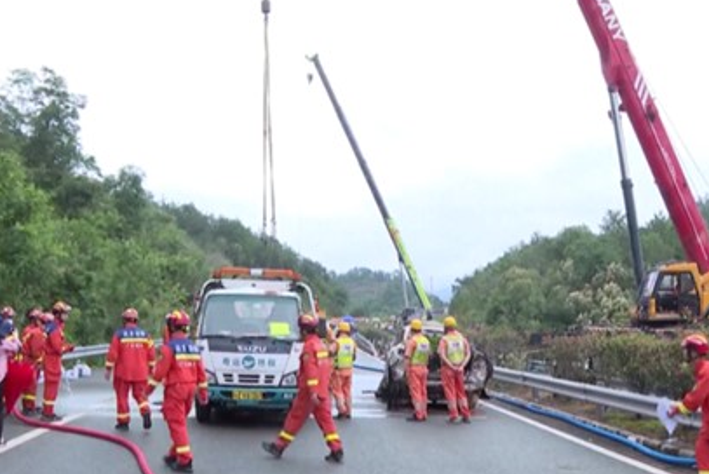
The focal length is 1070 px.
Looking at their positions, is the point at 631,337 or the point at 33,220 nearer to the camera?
the point at 631,337

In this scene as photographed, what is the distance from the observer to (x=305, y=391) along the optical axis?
11.0 meters

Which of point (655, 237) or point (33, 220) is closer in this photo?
point (33, 220)

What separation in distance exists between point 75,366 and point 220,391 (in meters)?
7.45

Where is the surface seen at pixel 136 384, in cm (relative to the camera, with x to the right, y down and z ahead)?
(-265, 180, 1325)

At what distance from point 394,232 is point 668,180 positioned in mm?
9624

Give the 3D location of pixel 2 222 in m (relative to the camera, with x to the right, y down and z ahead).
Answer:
(-6.33, -0.27, 19.63)

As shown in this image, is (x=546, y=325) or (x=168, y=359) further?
(x=546, y=325)

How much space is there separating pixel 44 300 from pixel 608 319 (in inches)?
557

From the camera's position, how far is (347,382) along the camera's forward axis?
15.9 meters

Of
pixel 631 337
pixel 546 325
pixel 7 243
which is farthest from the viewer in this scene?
pixel 546 325

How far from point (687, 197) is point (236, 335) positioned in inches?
372

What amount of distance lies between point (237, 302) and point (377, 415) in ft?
10.9

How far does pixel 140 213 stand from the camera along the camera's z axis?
75.6 feet

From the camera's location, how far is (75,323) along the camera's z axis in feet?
58.2

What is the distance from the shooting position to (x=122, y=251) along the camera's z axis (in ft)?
59.1

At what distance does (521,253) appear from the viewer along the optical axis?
55213 millimetres

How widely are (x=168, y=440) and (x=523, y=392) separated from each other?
9.78 meters

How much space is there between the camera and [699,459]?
8867mm

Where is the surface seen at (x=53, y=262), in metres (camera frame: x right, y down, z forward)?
(-5.30, 0.44, 19.14)

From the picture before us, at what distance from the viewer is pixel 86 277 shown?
18239 millimetres

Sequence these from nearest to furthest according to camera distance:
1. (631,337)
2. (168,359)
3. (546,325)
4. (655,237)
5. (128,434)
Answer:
(168,359)
(128,434)
(631,337)
(655,237)
(546,325)

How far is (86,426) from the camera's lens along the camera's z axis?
13729 millimetres
